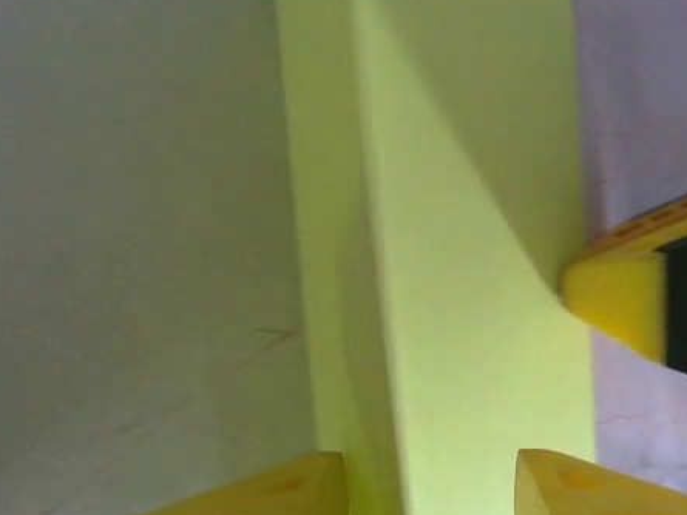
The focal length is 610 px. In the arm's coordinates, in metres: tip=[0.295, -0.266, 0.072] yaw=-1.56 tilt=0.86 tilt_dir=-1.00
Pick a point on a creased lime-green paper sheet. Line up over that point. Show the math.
Creased lime-green paper sheet: at (431, 104)
Spot straight below the gripper: (255, 409)
Gap right in the image ≈ 0.047 m
Gap up in the image ≈ 0.070 m
Image right, in the arm's axes = (cos(yaw), sin(yaw)) = (cos(-1.56), sin(-1.56)) = (0.011, -1.000)
Image up, in the arm's axes = (-sin(yaw), cos(yaw)) = (1.000, 0.011)
Move = gap right × image right + gap up × image up = 0.047 × (0.011, -1.000) + 0.070 × (1.000, 0.011) = (0.071, -0.046) m
New position = tip + move = (0.295, -0.266) + (0.071, -0.046) = (0.366, -0.312) m
Distance to move = √(0.071² + (-0.046)²) = 0.085 m
Lined up already (within 0.02 m)? 0.085 ≥ 0.02, so no
